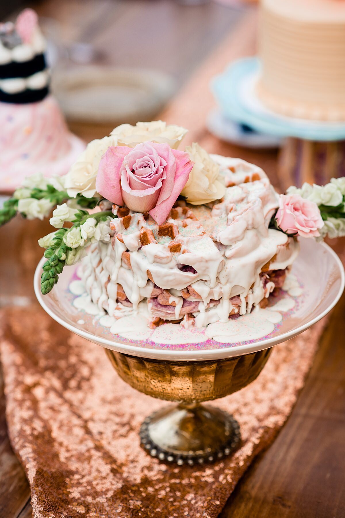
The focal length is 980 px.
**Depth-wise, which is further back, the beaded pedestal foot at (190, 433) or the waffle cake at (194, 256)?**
beaded pedestal foot

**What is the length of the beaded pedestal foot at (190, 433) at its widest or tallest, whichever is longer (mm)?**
92

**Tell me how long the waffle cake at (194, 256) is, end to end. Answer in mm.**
165

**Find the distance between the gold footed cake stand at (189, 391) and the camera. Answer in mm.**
804

